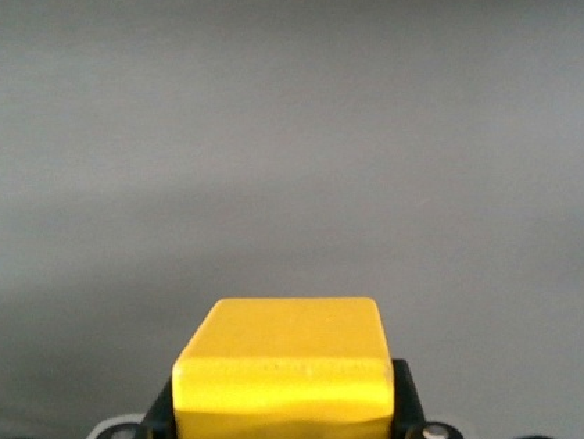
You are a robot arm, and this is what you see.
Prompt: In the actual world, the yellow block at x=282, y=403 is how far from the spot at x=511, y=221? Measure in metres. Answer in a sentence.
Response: The segment joining the yellow block at x=282, y=403 and the spot at x=511, y=221 has a length of 0.353 metres.

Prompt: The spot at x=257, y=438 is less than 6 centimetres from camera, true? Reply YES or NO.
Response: NO

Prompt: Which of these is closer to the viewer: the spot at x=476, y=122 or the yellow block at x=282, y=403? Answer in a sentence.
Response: Out of the spot at x=476, y=122 and the yellow block at x=282, y=403, closest to the camera is the yellow block at x=282, y=403.

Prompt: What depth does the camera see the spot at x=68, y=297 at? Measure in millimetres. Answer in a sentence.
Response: The spot at x=68, y=297 is at a depth of 497 millimetres.

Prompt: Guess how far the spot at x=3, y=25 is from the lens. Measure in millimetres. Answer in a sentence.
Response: In this image, the depth of the spot at x=3, y=25 is roughly 440 millimetres.

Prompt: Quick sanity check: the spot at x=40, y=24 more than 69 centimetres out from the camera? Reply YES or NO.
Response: NO

